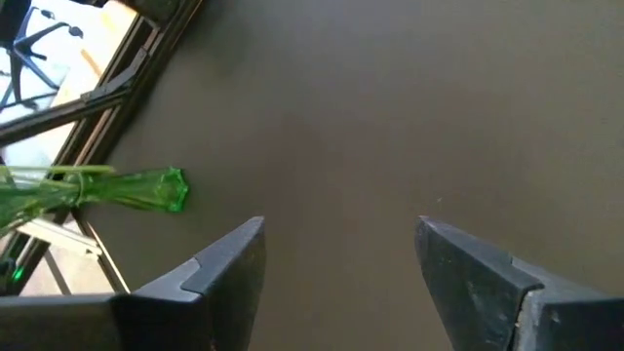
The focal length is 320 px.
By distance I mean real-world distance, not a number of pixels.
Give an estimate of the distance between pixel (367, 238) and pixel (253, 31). Estimated: 28.8cm.
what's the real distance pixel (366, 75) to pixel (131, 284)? ~44.4cm
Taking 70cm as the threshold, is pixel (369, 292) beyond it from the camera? Nope.
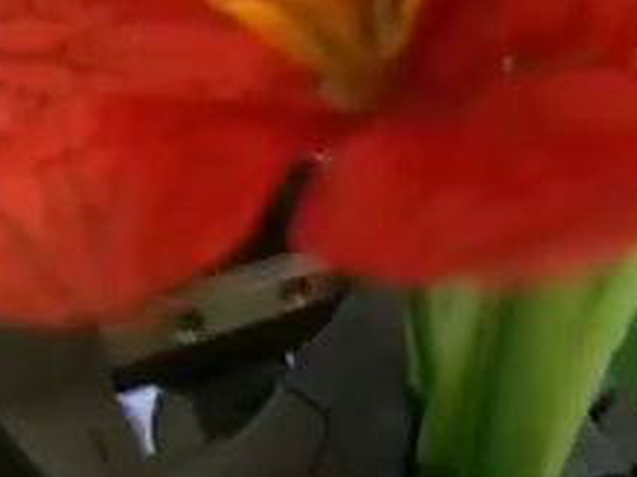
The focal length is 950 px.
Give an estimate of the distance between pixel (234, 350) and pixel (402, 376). Estimated: 8.7cm.
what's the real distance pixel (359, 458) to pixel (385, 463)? ~0.2cm
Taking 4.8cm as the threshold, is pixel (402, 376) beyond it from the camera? Yep.
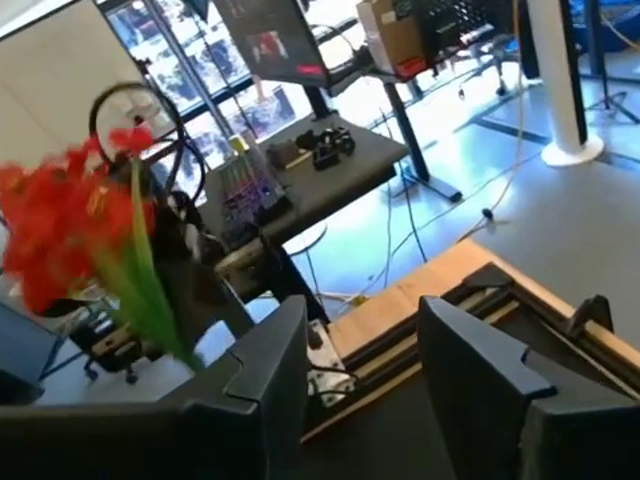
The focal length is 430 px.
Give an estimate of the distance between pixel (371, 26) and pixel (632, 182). Estimated: 143.4cm.
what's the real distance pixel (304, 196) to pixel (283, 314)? ~86.4cm
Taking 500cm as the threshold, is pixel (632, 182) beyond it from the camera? Nope.
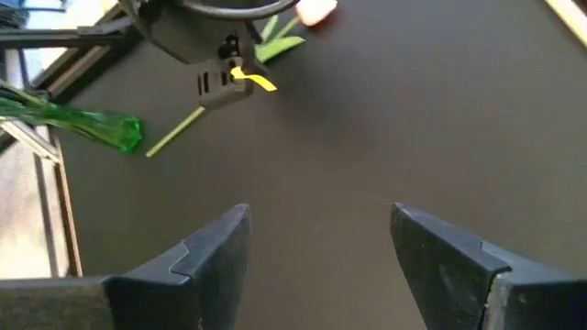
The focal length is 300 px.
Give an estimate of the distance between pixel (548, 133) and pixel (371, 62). Estimated: 18.2cm.
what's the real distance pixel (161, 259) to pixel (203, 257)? ~0.9cm
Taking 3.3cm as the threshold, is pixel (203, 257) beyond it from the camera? Yep.
